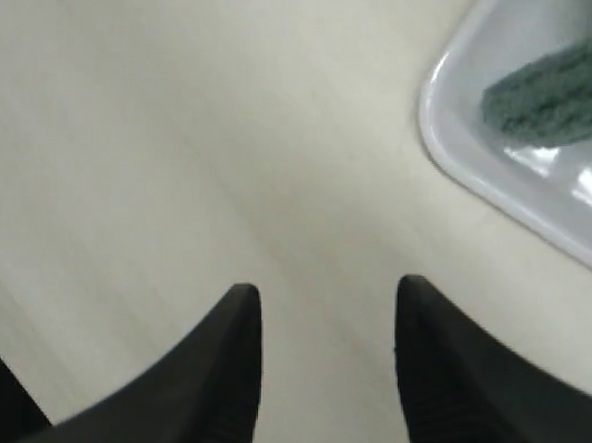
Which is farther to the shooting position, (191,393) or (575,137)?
(575,137)

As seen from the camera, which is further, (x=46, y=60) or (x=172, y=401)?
(x=46, y=60)

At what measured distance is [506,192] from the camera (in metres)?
0.221

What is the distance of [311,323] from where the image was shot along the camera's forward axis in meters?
0.238

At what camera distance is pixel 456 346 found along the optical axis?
0.085m

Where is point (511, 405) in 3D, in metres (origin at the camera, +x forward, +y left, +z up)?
(0.068, -0.026, -0.022)

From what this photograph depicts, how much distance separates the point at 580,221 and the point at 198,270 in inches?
6.25

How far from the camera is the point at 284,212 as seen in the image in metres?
0.236

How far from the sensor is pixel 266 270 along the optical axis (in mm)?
239

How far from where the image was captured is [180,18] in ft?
0.782

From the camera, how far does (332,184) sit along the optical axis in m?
0.232

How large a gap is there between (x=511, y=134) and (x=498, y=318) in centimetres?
7.4

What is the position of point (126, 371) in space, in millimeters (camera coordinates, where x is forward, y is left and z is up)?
(254, 76, -67)

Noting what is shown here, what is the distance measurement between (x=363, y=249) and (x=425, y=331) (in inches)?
5.46

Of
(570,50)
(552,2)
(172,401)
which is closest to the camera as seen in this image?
(172,401)

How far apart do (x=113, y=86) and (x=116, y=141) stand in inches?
0.96

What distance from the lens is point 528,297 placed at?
0.222 metres

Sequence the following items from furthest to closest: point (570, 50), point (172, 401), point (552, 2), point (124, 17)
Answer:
1. point (124, 17)
2. point (552, 2)
3. point (570, 50)
4. point (172, 401)

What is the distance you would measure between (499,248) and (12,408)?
24.7 centimetres

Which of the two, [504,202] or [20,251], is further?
[20,251]

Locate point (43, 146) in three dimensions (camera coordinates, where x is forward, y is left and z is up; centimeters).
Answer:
(25.3, 11.5, 3.4)

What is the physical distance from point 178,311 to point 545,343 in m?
0.154

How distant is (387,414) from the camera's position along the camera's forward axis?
9.25 inches
